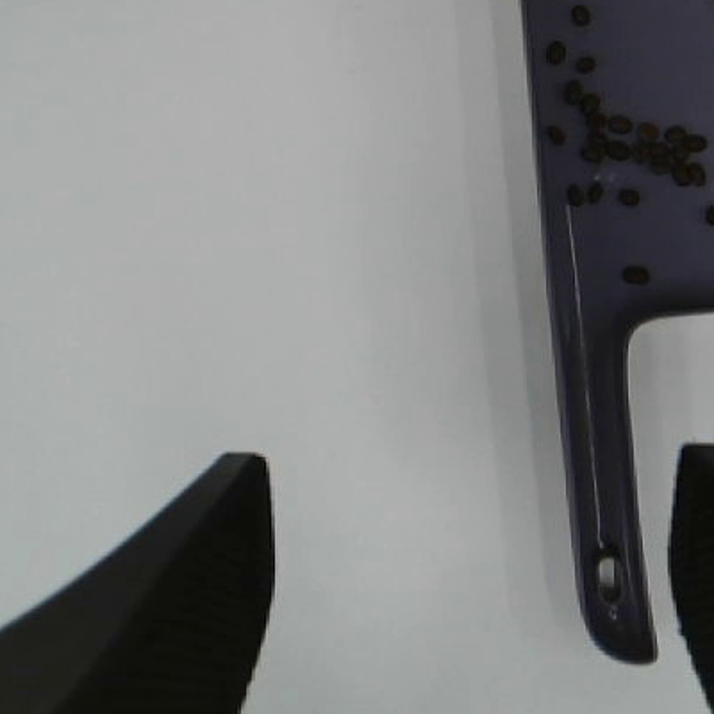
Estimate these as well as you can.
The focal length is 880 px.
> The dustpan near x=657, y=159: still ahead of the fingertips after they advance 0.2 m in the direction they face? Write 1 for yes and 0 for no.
1
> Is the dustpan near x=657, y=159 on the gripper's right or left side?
right
